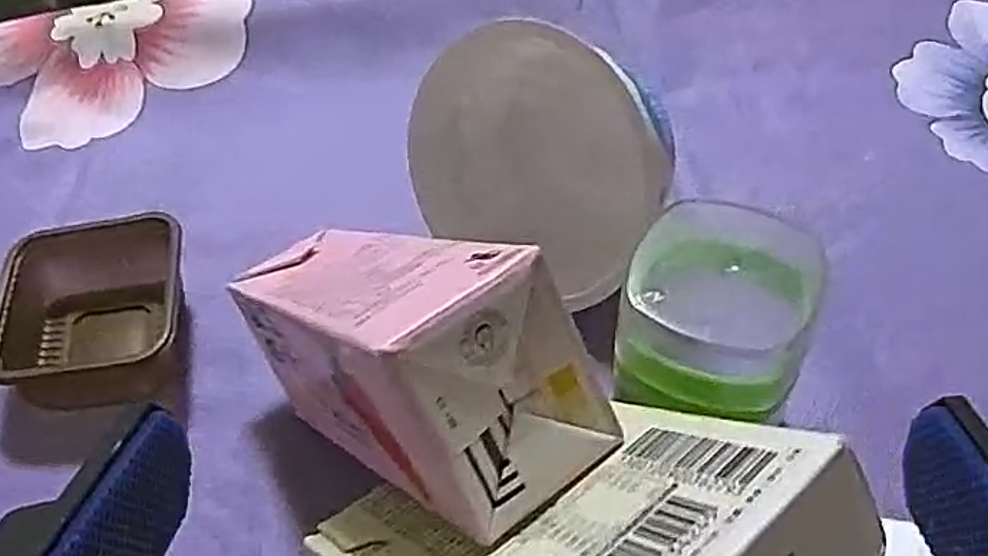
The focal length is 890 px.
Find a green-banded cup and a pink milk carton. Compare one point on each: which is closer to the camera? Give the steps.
Green-banded cup: at (724, 311), depth ≈ 20.8 cm
Pink milk carton: at (423, 368), depth ≈ 15.6 cm
Compare the depths: 15.6 < 20.8
Closer to the camera: pink milk carton
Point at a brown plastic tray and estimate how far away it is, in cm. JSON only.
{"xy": [86, 311], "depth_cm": 29.2}
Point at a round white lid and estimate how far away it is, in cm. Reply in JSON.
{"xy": [538, 161], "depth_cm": 27.7}
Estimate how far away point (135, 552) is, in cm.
9.0
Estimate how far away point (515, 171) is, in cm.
28.2
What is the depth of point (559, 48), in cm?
26.3
